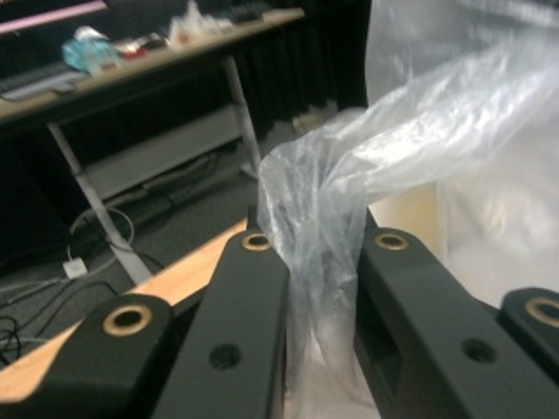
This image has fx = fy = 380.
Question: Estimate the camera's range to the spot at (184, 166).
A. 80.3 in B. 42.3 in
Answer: A

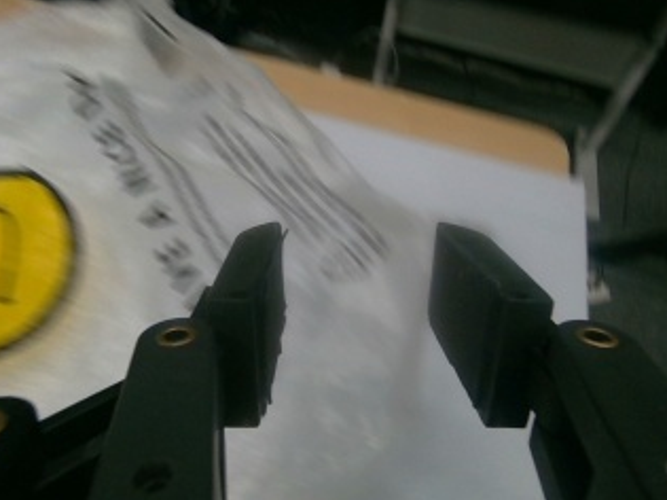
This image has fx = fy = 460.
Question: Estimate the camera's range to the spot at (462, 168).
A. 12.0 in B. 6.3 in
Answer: A

